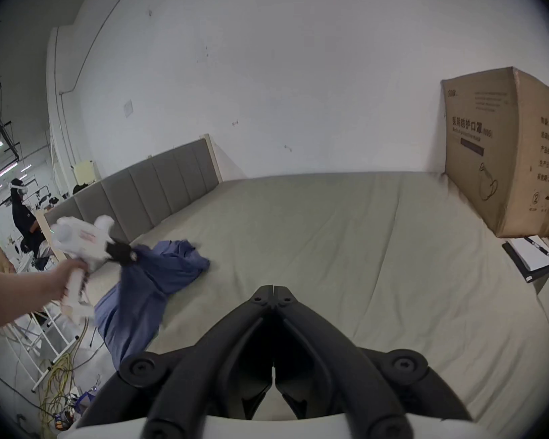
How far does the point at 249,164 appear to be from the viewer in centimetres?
125.0

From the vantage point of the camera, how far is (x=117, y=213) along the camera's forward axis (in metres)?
0.726

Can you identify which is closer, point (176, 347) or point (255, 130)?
point (176, 347)

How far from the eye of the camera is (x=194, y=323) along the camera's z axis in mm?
363

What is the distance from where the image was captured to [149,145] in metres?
1.567

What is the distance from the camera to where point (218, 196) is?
3.582 feet

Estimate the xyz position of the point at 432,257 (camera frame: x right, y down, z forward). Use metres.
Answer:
(0.390, 0.099, 0.361)

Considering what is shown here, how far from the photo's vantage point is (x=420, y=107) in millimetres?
660

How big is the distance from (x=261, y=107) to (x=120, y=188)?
0.901 m

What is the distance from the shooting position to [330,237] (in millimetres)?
535

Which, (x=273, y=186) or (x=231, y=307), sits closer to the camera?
(x=231, y=307)

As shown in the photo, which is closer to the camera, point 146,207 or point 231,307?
point 231,307

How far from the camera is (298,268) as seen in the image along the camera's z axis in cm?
45.9

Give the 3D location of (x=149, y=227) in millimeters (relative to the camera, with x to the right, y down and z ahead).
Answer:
(-672, 52, 887)

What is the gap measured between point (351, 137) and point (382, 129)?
0.173m

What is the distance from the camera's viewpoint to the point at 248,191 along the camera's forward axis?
1037 millimetres

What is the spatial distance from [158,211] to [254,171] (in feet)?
2.205

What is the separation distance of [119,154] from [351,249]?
2.864 metres

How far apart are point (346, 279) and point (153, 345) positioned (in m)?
0.460

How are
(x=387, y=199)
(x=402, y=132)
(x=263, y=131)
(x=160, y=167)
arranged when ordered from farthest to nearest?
(x=263, y=131)
(x=160, y=167)
(x=402, y=132)
(x=387, y=199)

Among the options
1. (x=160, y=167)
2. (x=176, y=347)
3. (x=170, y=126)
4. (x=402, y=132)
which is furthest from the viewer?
(x=170, y=126)

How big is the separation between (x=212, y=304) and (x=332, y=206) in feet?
1.719

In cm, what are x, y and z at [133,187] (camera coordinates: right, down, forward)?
(-72.0, -15.3, 78.8)
